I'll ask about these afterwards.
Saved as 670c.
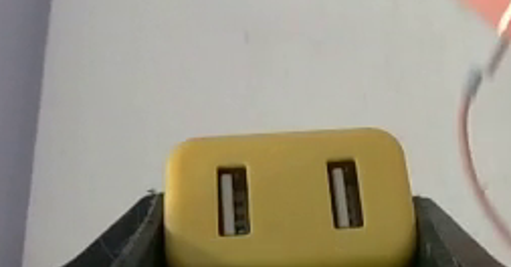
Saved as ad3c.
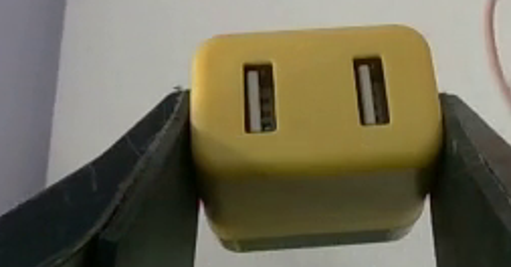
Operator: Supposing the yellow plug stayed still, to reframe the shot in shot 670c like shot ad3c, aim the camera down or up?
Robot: down
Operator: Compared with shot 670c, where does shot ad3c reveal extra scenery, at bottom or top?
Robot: bottom
